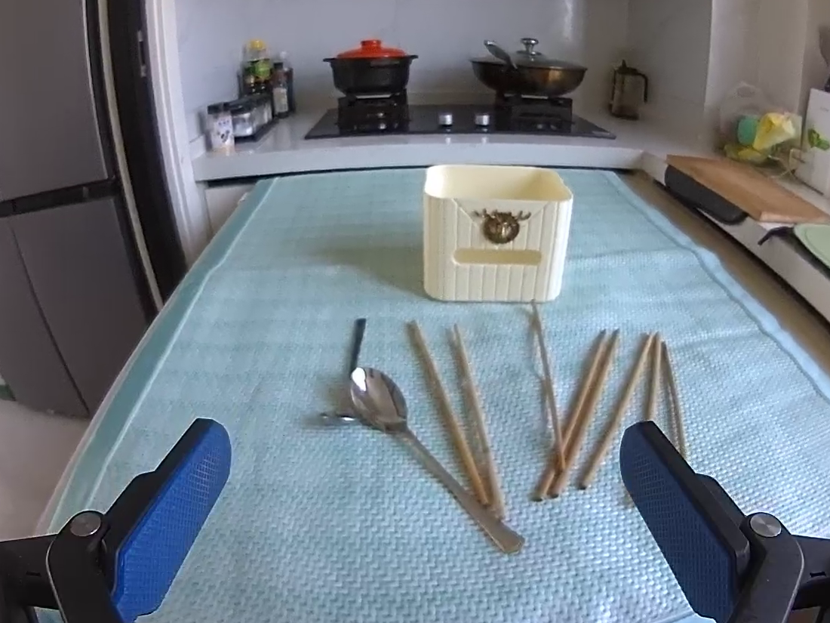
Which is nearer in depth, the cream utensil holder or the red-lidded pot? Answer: cream utensil holder
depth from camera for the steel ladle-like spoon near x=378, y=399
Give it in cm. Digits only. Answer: 37.5
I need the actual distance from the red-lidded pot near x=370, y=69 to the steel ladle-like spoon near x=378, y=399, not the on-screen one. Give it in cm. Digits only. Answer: 95.9
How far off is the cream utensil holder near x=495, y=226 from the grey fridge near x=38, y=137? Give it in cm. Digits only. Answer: 109.1
